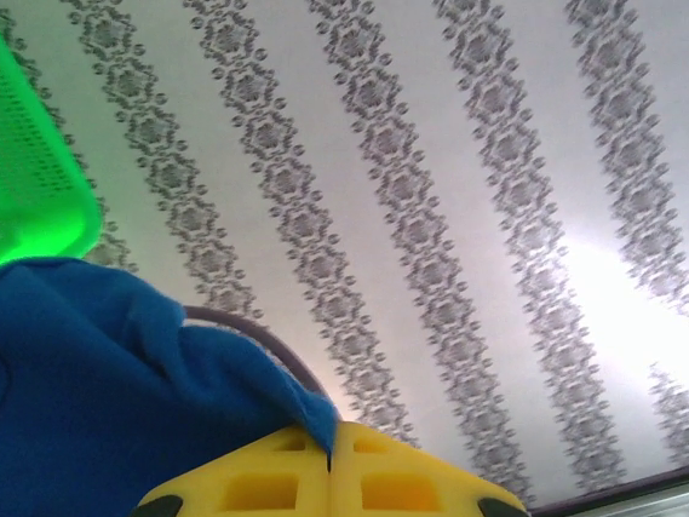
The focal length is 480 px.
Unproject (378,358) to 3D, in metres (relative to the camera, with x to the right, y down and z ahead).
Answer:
(0.047, 0.140, 0.660)

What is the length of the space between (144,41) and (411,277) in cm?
43.7

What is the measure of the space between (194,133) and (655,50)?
1.796ft

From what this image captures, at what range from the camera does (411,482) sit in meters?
0.07

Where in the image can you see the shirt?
(79, 415)

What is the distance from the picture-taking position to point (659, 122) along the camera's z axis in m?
0.58

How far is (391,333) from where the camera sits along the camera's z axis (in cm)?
65.1

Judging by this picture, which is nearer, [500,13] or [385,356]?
[500,13]

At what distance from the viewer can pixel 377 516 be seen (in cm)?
6.1

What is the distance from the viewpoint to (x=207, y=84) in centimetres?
57.2

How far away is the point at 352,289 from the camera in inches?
25.00

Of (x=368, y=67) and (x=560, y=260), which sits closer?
(x=368, y=67)

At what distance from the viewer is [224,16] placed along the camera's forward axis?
55.3cm

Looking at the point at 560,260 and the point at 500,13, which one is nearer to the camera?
the point at 500,13

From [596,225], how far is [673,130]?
13.7 centimetres

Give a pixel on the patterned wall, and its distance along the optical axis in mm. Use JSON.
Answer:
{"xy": [431, 159], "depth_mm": 593}

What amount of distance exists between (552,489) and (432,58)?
25.05 inches

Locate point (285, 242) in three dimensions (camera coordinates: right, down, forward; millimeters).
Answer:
(-77, -20, 619)

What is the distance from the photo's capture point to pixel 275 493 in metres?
0.07

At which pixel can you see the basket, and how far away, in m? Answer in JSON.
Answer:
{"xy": [5, 159], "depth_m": 0.561}
